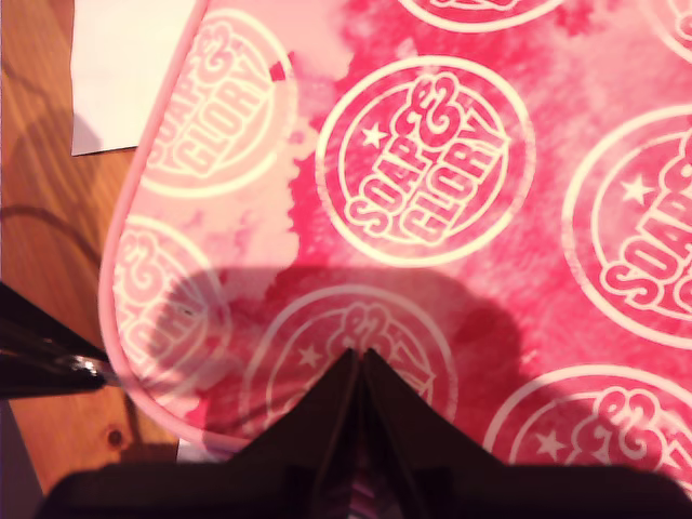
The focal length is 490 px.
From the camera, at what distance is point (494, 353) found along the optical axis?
0.423 feet

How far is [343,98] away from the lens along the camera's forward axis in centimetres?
14.4

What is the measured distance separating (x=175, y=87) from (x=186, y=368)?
0.085 m

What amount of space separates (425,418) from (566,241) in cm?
6.7

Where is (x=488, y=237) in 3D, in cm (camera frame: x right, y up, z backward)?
(3.7, 0.7, -13.3)

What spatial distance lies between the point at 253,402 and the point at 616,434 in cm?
9.4

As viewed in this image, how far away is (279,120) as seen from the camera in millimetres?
146

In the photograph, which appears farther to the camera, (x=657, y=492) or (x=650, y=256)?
(x=650, y=256)

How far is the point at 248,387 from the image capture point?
0.136 metres

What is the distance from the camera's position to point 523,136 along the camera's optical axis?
13.4 centimetres

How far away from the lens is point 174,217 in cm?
14.6

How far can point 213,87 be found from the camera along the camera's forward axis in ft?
0.492

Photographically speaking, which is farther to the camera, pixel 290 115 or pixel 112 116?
pixel 112 116

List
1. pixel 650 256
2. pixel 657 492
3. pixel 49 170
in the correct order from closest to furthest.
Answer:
pixel 657 492, pixel 650 256, pixel 49 170

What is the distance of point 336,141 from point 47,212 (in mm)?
143

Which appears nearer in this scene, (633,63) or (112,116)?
(633,63)

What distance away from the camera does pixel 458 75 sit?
0.456ft

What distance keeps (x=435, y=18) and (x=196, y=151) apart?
0.080 m

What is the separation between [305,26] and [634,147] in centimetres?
9.9

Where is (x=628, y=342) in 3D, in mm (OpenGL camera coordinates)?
(70, -20, -125)

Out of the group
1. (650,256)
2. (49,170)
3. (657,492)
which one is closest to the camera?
(657,492)

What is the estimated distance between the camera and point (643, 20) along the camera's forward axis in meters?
0.132

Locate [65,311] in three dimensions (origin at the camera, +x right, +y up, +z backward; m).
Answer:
(-0.116, -0.020, -0.199)
